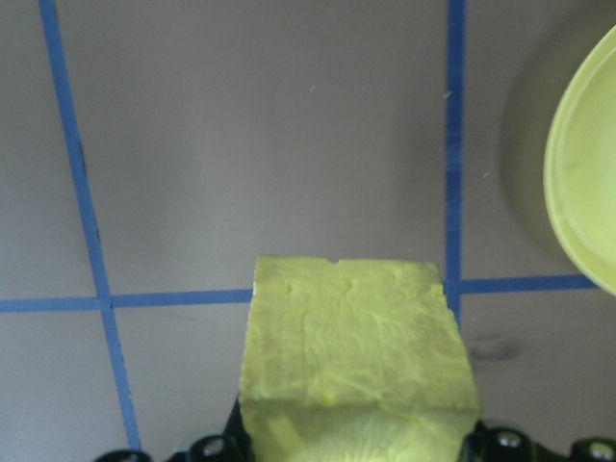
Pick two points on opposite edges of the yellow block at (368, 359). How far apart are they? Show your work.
Actual size ≈ 6.1 cm
Opposite edges: (243, 359), (467, 359)
Apparent size = 467 − 243 = 224 px
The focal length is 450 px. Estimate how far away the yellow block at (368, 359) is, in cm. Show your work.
Depth = focal length × actual size / apparent size = 450 × 6.1 / 224 = 12.3 cm
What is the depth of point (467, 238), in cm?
28.2
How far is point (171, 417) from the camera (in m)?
0.34
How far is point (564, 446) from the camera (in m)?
0.32
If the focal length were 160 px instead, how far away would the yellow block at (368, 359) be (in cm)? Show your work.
Depth = focal length × actual size / apparent size = 160 × 6.1 / 224 = 4.4 cm
